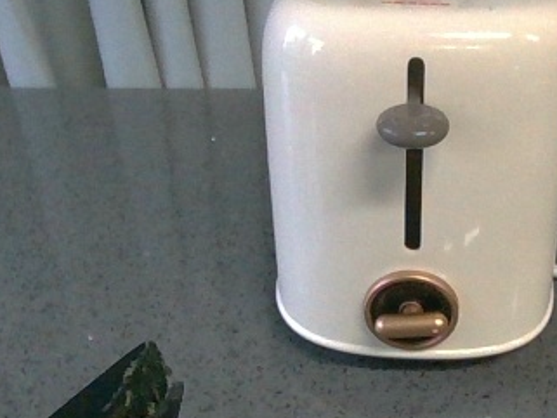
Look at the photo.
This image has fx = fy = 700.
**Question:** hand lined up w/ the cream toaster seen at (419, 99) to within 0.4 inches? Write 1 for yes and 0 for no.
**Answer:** 0

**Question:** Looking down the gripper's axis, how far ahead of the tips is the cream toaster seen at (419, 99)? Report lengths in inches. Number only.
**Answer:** 6

